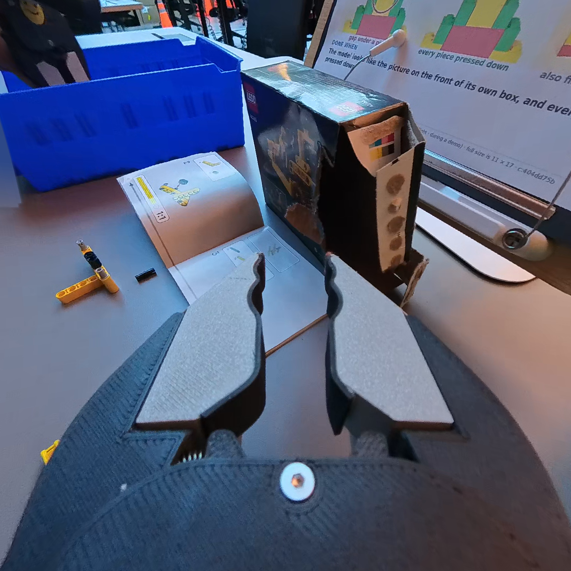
<question>Guess how far the picture board at (492, 51) is from the lens. (in cm)</question>
<answer>17.1 centimeters.</answer>
<question>Need depth of the blue bin at (120, 118) from the camera. (in cm)</question>
<answer>33.3 centimeters.</answer>
<question>Which one is farther, camera-wise: the open instruction booklet at (205, 207) or the dark set box at (306, 162)?</question>
<answer>The open instruction booklet.</answer>
<question>How much extra depth does the spot at pixel (483, 225) have over the spot at pixel (409, 157)? (in cm)</question>
<answer>3.4 centimeters.</answer>
<question>Estimate the camera's range to the loose black pin at (145, 274). (in cm)</question>
<answer>25.2 centimeters.</answer>
<question>How do the spot at pixel (274, 224) and the spot at pixel (550, 369) compare, which is closer to the camera?</question>
<answer>The spot at pixel (550, 369).</answer>
<question>Hey, which is nearer the camera, the spot at pixel (200, 193) or the spot at pixel (57, 189)?</question>
<answer>The spot at pixel (200, 193).</answer>
<question>Find the depth of the spot at pixel (355, 245). (in cm)</question>
<answer>19.3 centimeters.</answer>
